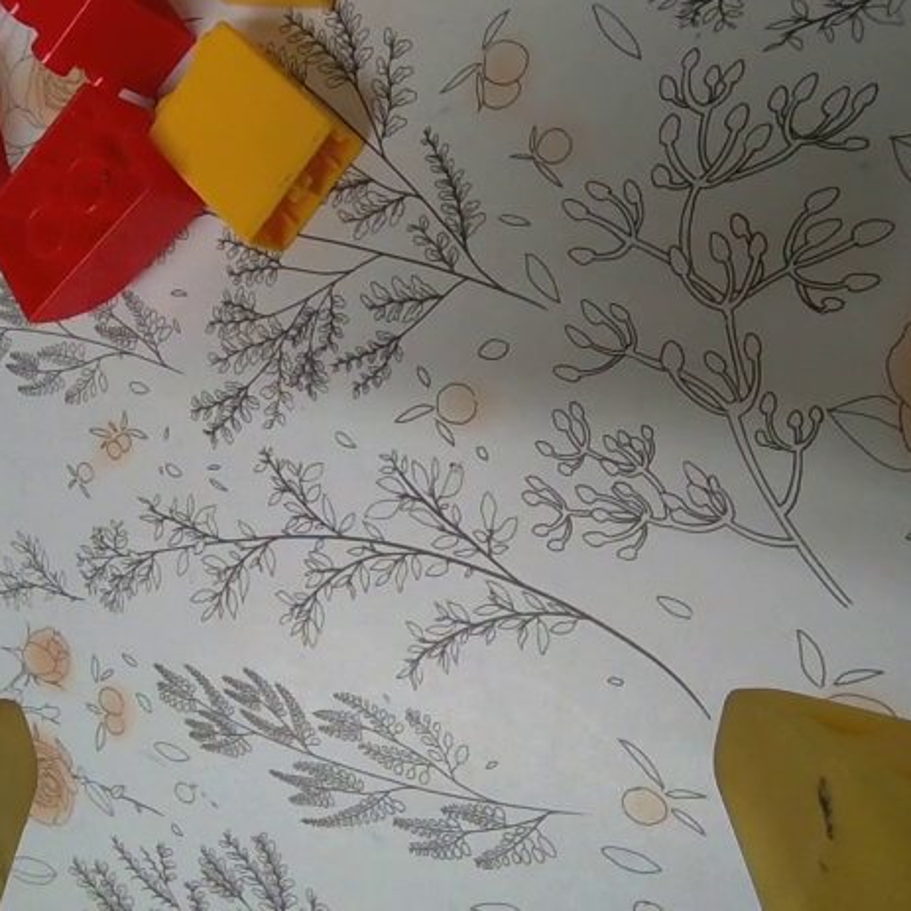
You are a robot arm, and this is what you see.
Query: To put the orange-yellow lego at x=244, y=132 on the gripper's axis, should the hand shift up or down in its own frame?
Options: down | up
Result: up
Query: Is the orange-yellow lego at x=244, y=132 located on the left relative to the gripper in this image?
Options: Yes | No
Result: Yes
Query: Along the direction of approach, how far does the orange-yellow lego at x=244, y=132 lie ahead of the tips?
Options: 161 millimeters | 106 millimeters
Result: 106 millimeters
